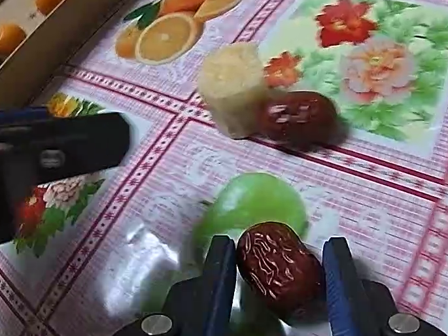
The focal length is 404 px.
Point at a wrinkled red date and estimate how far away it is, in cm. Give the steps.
Pixel: (279, 271)
Opposite edges: (258, 296), (315, 250)
Size in pixels = √((315 − 258)² + (296 − 250)²) = 73 px
True size ≈ 2.3 cm
Depth = focal length × true size / size in pixels = 404 × 2.3 / 73 = 12.7 cm
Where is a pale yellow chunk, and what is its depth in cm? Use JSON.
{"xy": [234, 86], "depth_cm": 15.8}
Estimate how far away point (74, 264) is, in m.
0.15
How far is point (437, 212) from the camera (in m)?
0.13
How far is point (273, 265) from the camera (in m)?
0.12
